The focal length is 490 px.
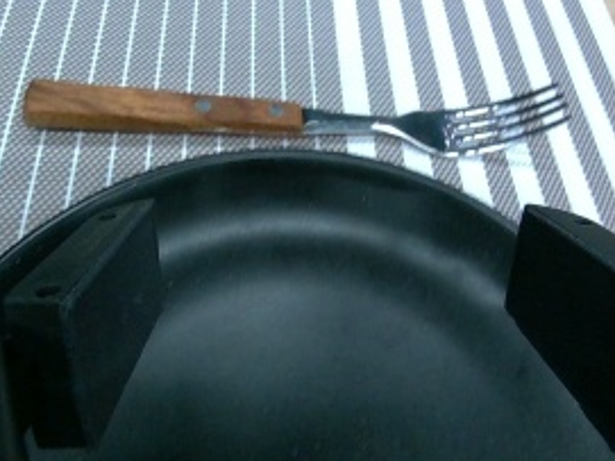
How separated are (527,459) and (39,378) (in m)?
0.14

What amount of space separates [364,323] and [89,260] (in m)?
0.10

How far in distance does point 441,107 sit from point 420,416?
0.13 metres

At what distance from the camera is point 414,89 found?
21.4 centimetres

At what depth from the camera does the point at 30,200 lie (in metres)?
0.16

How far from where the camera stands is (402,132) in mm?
199

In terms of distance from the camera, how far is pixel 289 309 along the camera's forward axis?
0.16 meters

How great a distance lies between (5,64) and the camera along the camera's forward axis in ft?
0.61

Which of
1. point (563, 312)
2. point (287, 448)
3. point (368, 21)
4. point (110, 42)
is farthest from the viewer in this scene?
point (368, 21)

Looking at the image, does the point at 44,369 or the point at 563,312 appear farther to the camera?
the point at 563,312

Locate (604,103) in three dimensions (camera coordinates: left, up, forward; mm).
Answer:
(-138, 59, 231)

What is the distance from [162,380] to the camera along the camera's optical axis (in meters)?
0.14

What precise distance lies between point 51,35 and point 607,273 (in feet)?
0.69

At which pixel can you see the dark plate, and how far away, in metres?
(309, 321), 0.156 metres

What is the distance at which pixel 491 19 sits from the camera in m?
0.24

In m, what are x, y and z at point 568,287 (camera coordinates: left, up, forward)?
(-0.045, -0.010, 0.087)

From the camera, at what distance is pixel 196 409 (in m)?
0.14

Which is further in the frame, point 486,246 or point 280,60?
point 280,60
